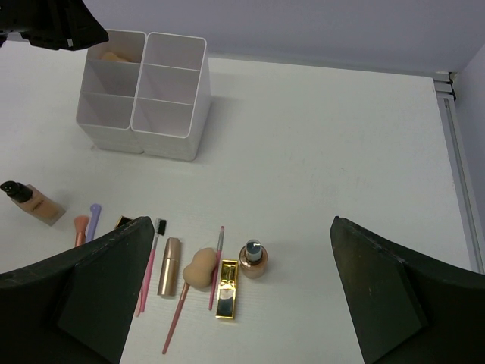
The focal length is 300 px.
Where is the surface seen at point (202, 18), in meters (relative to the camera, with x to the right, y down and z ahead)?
(-0.076, -0.326, 0.596)

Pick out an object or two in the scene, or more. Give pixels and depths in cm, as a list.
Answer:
- tan bottle (34,203): 41.5 cm
- rose-gold tube (170,265): 41.3 cm
- black-and-gold tube (225,297): 38.7 cm
- small upright bottle (252,258): 35.0 cm

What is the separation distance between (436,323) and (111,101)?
0.508 m

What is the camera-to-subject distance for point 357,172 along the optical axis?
0.491 metres

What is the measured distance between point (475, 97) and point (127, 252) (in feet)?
2.234

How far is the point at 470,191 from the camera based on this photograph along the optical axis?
50.5cm

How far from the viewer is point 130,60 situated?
520 millimetres

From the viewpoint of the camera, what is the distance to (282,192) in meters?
0.477

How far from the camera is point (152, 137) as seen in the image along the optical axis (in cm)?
46.3

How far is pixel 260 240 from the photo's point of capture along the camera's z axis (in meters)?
0.442

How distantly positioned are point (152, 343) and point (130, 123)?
0.311m

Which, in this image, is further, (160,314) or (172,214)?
(172,214)

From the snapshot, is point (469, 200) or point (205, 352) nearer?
point (205, 352)

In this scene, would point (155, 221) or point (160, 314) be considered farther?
point (155, 221)

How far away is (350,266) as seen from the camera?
12.0cm

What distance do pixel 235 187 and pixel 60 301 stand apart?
412 millimetres

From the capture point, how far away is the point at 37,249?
445mm

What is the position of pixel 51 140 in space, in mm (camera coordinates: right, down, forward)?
(-343, -73, 540)
